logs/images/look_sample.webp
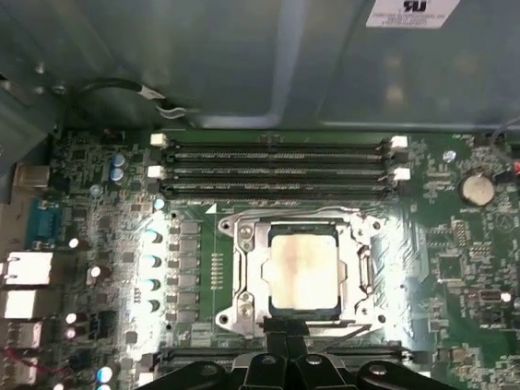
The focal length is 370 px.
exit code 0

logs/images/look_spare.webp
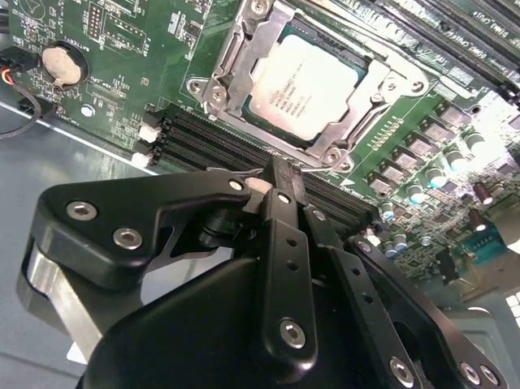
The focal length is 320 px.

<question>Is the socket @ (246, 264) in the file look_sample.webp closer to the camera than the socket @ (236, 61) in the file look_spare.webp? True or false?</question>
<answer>False</answer>
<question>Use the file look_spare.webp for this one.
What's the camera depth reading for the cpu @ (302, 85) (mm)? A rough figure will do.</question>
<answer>154 millimetres</answer>
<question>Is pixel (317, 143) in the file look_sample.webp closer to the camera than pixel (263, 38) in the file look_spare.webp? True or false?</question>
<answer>False</answer>
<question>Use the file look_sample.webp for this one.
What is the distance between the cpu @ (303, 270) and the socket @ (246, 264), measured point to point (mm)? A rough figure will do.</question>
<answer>34 millimetres</answer>
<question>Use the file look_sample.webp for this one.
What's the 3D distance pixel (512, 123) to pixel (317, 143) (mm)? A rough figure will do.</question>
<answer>129 millimetres</answer>
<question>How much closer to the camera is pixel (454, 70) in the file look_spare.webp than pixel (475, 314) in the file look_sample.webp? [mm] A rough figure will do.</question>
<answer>76 millimetres</answer>
